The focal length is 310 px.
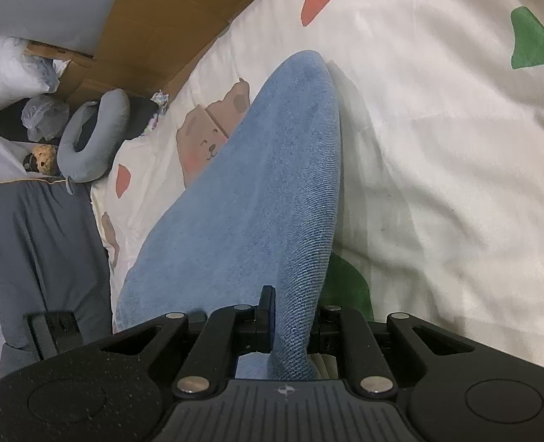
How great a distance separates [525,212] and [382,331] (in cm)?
9.7

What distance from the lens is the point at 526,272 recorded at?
10.7cm

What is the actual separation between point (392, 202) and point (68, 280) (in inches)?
34.43

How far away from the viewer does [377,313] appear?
172 mm

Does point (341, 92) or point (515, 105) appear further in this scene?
point (341, 92)

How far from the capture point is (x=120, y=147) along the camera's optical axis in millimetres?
702

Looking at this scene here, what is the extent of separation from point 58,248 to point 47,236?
52 mm

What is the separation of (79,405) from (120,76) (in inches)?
33.10

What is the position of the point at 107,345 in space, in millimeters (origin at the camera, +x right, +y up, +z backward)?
(-43, -32, -68)

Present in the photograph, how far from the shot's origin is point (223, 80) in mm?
402

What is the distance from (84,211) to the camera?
766 mm

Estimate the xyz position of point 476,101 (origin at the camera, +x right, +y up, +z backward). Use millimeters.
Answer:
(111, 65, -134)

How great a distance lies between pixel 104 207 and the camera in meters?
0.746

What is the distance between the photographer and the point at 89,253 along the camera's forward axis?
76.9cm

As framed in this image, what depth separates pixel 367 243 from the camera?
18.5cm

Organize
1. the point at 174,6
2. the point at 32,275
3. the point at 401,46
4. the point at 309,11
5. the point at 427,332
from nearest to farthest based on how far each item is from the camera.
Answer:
the point at 427,332 < the point at 401,46 < the point at 309,11 < the point at 174,6 < the point at 32,275

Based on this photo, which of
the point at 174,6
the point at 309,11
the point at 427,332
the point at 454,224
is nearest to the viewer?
the point at 427,332

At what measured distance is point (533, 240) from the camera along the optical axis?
105mm

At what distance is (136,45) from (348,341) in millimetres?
724

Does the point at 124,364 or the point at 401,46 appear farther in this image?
the point at 401,46

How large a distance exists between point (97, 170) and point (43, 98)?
0.946 ft

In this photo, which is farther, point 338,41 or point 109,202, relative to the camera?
point 109,202

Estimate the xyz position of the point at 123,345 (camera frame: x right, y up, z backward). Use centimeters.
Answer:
(-4.0, -3.3, -7.2)
